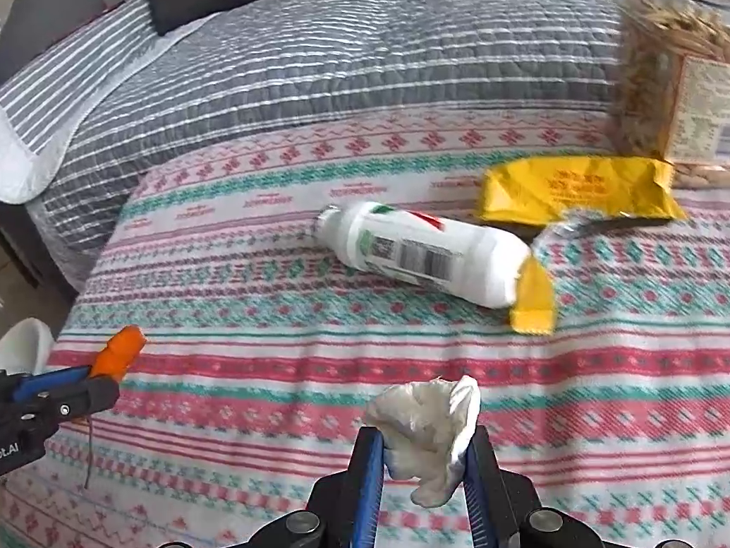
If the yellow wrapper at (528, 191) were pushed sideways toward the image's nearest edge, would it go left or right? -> Right
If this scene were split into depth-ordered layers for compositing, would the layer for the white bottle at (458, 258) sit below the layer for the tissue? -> Yes
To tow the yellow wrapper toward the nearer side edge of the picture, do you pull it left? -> No
